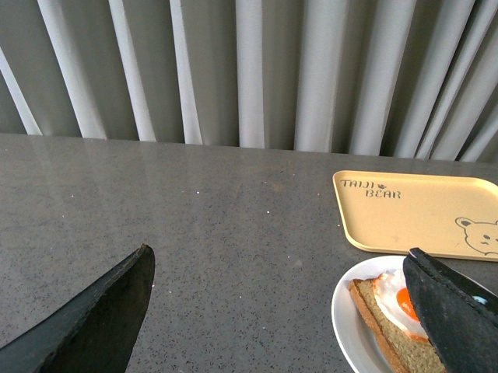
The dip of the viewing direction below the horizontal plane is 31°.
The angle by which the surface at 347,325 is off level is 17°.
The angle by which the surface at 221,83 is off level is 85°.
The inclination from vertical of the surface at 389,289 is 77°.
